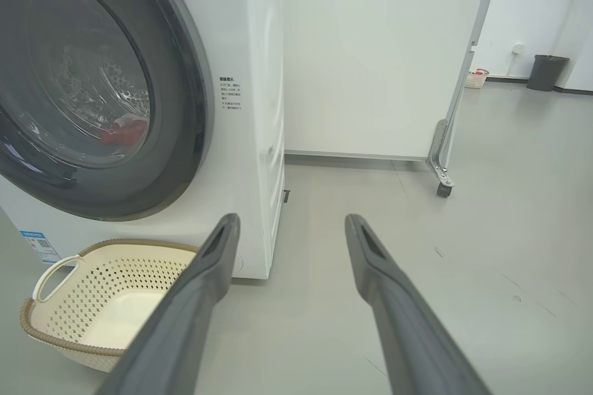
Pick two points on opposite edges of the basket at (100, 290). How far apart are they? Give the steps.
True size: about 23.7 cm
Edge pixels: (57, 349), (137, 240)
Size in pixels = sqrt((137 - 57)^2 + (349 - 240)^2) = 135 px
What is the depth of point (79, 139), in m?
0.505
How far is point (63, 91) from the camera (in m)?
0.476
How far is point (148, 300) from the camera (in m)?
0.622
